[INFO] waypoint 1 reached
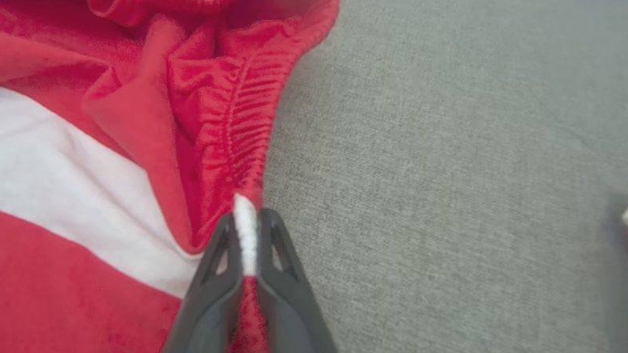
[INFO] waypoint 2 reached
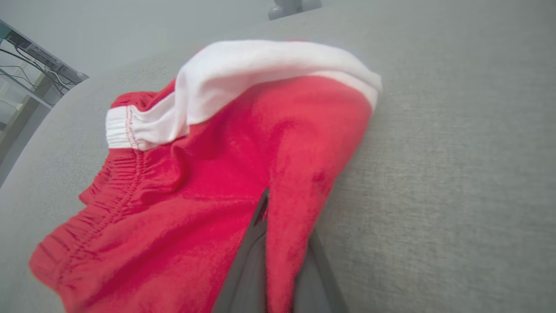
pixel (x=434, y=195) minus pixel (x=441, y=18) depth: -0.048 meters
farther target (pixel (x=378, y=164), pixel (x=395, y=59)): Pixel (x=395, y=59)
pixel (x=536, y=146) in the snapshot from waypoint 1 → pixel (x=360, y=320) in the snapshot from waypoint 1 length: 0.088 meters
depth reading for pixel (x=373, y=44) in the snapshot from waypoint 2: 0.146 meters
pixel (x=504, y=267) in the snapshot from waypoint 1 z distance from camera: 0.117 meters
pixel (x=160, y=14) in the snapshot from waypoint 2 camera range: 0.566 meters
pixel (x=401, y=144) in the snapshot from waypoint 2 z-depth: 0.100 meters
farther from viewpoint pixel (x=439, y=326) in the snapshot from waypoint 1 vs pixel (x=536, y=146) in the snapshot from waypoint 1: Pixel (x=536, y=146) in the snapshot from waypoint 1
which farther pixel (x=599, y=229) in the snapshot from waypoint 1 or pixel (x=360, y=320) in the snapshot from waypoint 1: Pixel (x=599, y=229) in the snapshot from waypoint 1
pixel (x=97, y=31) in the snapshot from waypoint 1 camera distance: 0.138 meters
